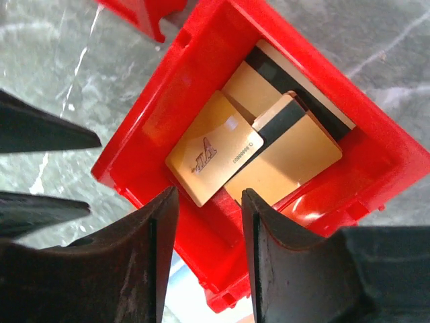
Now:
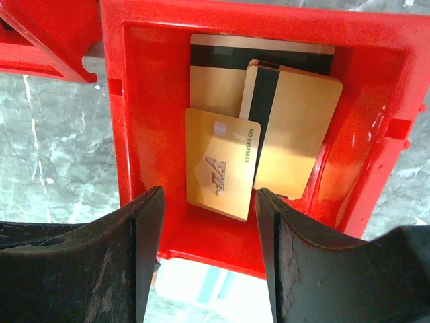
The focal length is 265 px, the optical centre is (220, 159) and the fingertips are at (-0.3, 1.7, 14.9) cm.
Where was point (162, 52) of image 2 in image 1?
[232, 36]
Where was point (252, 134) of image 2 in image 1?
[252, 144]
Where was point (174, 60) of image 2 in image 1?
[235, 48]
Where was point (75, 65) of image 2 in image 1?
[153, 19]
